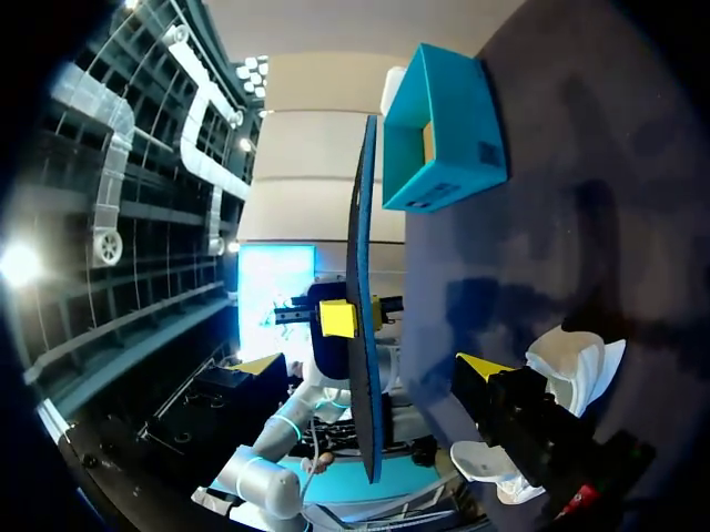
<question>Let me know the depth of point <488, 115>. (Unit: m) Round it. Format: JSON</question>
<answer>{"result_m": 0.3}</answer>
<question>What's the range from the camera to point <296, 157>, in m? Round it. Format: JSON</question>
<answer>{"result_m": 2.0}</answer>
<question>Can you tell me whether point <266, 121> or point <202, 231> is closer to the camera? Format: JSON</question>
<answer>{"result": "point <266, 121>"}</answer>
<question>Tell me the distance between point <202, 231> and point <266, 121>. (Unit: m) Round it. Format: JSON</question>
<answer>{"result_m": 3.9}</answer>
